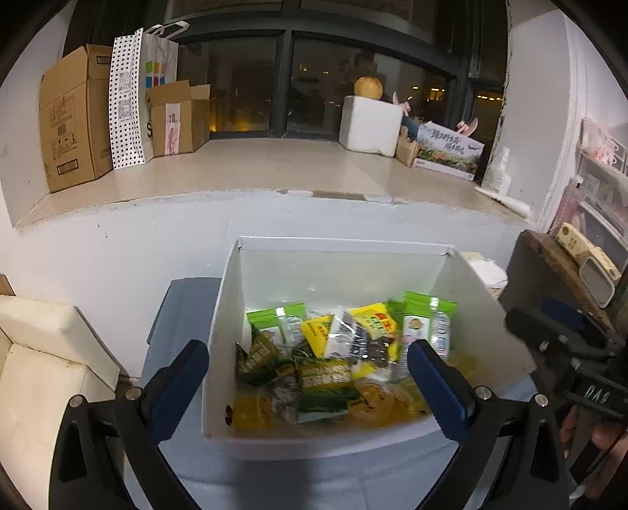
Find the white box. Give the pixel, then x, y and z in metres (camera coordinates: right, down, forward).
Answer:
[345, 267], at (0.045, -0.005, 0.295)

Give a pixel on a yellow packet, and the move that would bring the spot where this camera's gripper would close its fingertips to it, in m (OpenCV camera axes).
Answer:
[373, 318], offset (0.082, 0.025, 0.168)

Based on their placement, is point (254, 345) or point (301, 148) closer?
point (254, 345)

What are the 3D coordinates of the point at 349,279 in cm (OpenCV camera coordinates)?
(5.2, 1.1, 30.9)

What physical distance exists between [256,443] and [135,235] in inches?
15.58

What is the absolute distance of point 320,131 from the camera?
793 millimetres

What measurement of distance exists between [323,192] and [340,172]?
0.13m

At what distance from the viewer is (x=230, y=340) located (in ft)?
0.70

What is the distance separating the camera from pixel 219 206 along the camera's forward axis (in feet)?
1.14

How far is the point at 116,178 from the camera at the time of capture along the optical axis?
1.314ft

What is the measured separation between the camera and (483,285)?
0.776ft

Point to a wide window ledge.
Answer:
[255,165]

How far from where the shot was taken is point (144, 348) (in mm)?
545

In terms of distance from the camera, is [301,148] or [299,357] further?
[301,148]

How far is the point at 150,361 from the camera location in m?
0.24

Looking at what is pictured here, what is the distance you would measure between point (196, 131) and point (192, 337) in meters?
0.57

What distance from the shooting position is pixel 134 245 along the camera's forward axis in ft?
1.16

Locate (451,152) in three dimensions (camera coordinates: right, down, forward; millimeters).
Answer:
(471, -396, 625)

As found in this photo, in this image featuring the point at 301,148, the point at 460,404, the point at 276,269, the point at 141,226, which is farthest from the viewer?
the point at 301,148

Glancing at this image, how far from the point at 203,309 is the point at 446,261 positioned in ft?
1.18
